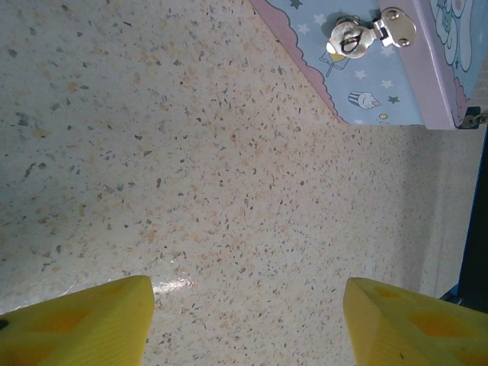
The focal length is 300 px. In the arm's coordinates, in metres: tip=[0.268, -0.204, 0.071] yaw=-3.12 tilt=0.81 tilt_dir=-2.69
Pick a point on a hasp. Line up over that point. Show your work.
Hasp: pixel (396, 26)
Going straight down, the gripper lands at: (158, 240)
Offset right in the picture ≈ 0.079 m
Offset up in the picture ≈ 0.094 m
Picture right, in the arm's axes = (cos(yaw), sin(yaw)) = (cos(-3.12), sin(-3.12)) = (-1.000, -0.022)
Picture up, in the arm's axes = (-sin(yaw), cos(yaw)) = (0.022, -1.000)
Move = offset right * picture right + offset up * picture up = 0.079 * (-1.000, -0.022) + 0.094 * (0.022, -1.000) = (-0.077, -0.096) m
Target = tip + move = (0.268, -0.204) + (-0.077, -0.096) = (0.191, -0.300) m
Distance to move = sqrt((-0.077)^2 + (-0.096)^2) = 0.123 m
Lined up before the move (within 0.02 m)? 0.123 >= 0.02, so no
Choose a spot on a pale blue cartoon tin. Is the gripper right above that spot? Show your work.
Pale blue cartoon tin: pixel (381, 85)
Going straight down, the gripper lands at: (158, 240)
Offset right in the picture ≈ 0.113 m
Offset up in the picture ≈ 0.076 m
Picture right, in the arm's axes = (cos(yaw), sin(yaw)) = (cos(-3.12), sin(-3.12)) = (-1.000, -0.022)
Picture up, in the arm's axes = (-sin(yaw), cos(yaw)) = (0.022, -1.000)
Move = offset right * picture right + offset up * picture up = 0.113 * (-1.000, -0.022) + 0.076 * (0.022, -1.000) = (-0.111, -0.078) m
Target = tip + move = (0.268, -0.204) + (-0.111, -0.078) = (0.157, -0.282) m
Distance to move = sqrt((-0.111)^2 + (-0.078)^2) = 0.136 m
Lined up (within 0.02 m)? 0.136 >= 0.02, so no
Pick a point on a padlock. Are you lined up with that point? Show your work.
Padlock: pixel (350, 39)
Going straight down, the gripper lands at: (158, 240)
Offset right in the picture ≈ 0.078 m
Offset up in the picture ≈ 0.093 m
Picture right, in the arm's axes = (cos(yaw), sin(yaw)) = (cos(-3.12), sin(-3.12)) = (-1.000, -0.022)
Picture up, in the arm's axes = (-sin(yaw), cos(yaw)) = (0.022, -1.000)
Move = offset right * picture right + offset up * picture up = 0.078 * (-1.000, -0.022) + 0.093 * (0.022, -1.000) = (-0.076, -0.095) m
Target = tip + move = (0.268, -0.204) + (-0.076, -0.095) = (0.192, -0.299) m
Distance to move = sqrt((-0.076)^2 + (-0.095)^2) = 0.122 m
Lined up (within 0.02 m)? 0.122 >= 0.02, so no
